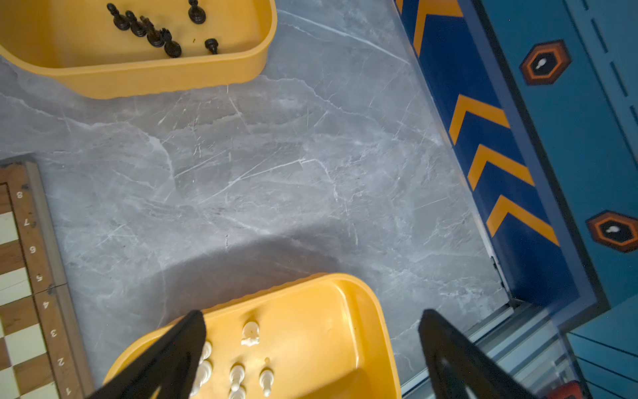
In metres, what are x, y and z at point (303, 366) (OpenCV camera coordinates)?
(-0.009, 0.188, 0.260)

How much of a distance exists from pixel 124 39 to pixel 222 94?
0.396 ft

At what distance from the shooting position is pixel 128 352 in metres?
0.175

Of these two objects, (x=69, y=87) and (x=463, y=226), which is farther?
(x=463, y=226)

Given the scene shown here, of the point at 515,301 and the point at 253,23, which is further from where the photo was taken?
the point at 515,301

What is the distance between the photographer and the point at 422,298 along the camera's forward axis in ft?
1.005

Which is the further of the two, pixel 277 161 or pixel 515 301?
pixel 515 301

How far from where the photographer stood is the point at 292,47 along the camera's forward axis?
31.1cm

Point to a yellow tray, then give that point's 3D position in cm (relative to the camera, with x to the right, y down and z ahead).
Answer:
[362, 328], at (6.0, 14.7, 26.1)

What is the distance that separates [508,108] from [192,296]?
464mm

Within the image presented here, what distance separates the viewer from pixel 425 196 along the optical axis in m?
0.327

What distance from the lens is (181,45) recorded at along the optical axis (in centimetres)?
27.5

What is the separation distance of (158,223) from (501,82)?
0.470m

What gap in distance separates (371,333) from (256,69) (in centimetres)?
31.0

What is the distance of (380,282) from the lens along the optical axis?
0.297 metres

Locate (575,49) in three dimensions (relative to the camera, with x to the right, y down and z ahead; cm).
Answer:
(28.3, -14.4, 24.0)

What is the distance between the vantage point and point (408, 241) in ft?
1.025

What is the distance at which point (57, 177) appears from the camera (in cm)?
23.4
